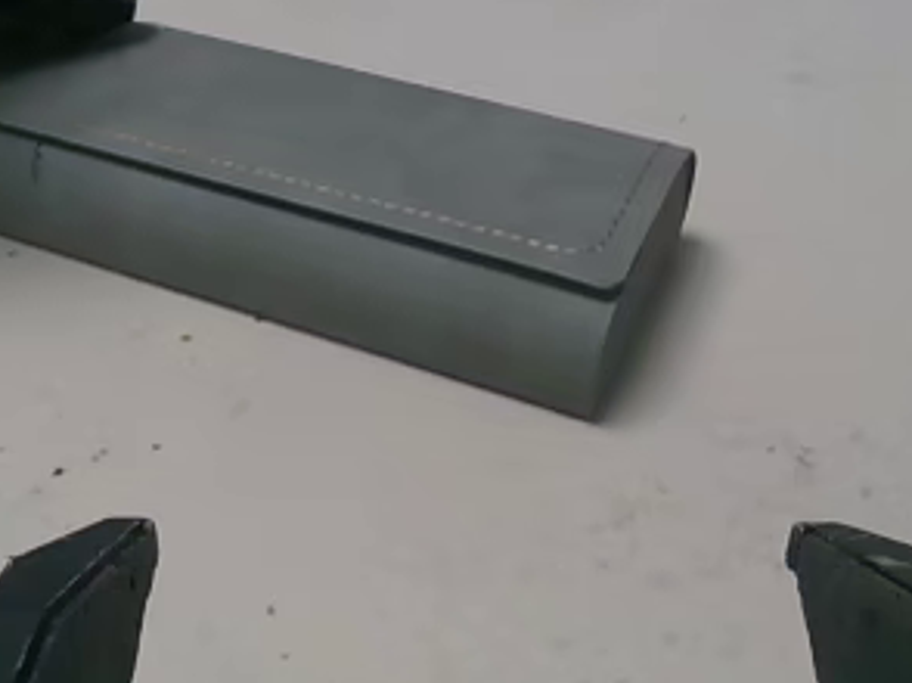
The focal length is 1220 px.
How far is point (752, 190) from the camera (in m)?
0.259
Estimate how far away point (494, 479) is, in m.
0.205
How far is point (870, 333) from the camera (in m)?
0.228
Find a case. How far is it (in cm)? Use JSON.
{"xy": [299, 209], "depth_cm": 21.5}
